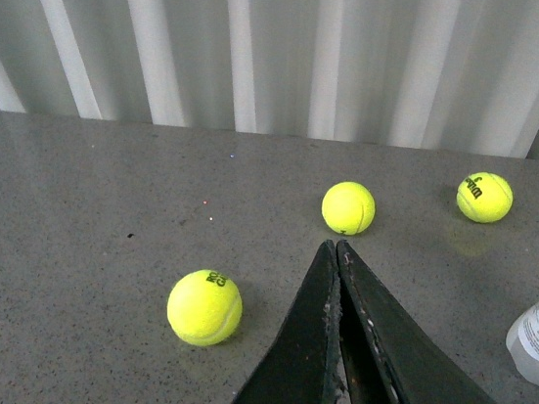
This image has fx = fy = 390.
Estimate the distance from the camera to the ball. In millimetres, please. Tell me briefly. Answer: About 335 mm.
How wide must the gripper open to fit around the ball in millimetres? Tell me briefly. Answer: Around 65 mm across.
